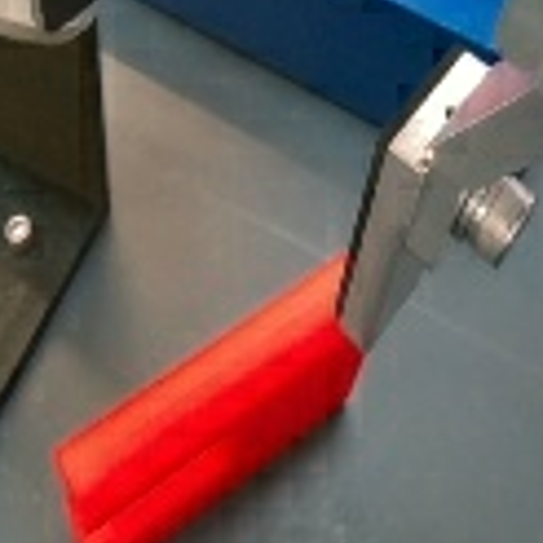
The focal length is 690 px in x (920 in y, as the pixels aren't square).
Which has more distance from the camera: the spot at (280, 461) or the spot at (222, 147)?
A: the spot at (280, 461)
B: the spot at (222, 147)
B

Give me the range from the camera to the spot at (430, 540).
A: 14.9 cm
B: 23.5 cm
B

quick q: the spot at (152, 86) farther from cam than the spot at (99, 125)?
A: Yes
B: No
A

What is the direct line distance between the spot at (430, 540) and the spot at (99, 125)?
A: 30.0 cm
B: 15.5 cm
B

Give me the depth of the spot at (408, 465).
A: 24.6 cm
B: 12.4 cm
A

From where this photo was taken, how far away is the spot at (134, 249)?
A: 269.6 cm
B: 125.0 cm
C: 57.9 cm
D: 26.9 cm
D

